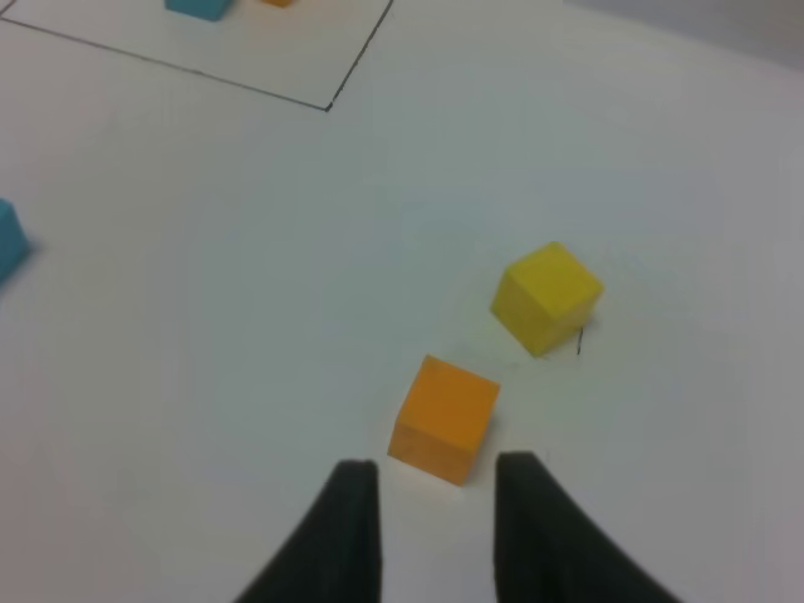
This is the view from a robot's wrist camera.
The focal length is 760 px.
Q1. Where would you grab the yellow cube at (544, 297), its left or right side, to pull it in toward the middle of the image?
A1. left

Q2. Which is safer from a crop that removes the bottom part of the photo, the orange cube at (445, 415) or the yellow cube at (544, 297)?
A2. the yellow cube

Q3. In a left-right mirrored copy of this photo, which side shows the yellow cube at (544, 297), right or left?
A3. left

